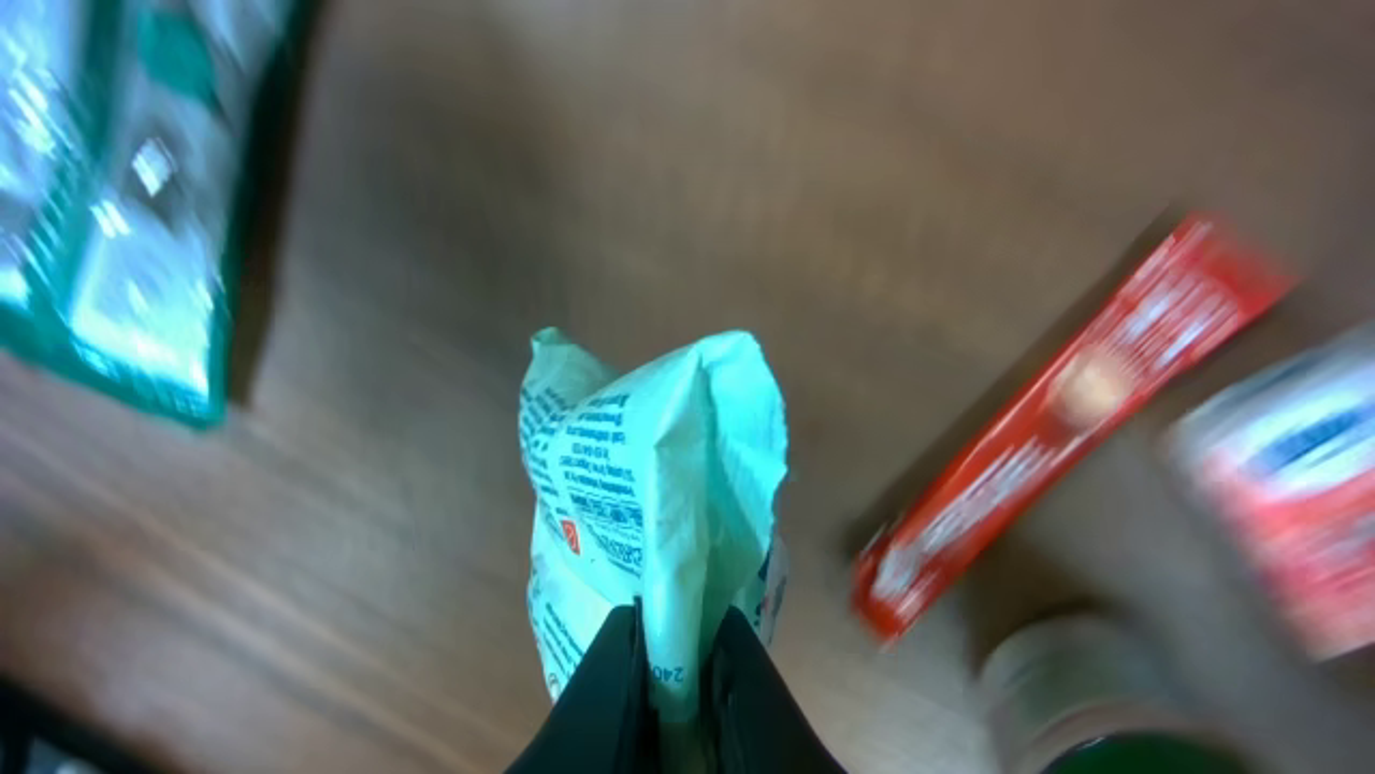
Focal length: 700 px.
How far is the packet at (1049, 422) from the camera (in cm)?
20.9
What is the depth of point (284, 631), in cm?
30.5
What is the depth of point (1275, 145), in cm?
19.2
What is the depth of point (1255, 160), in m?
0.193
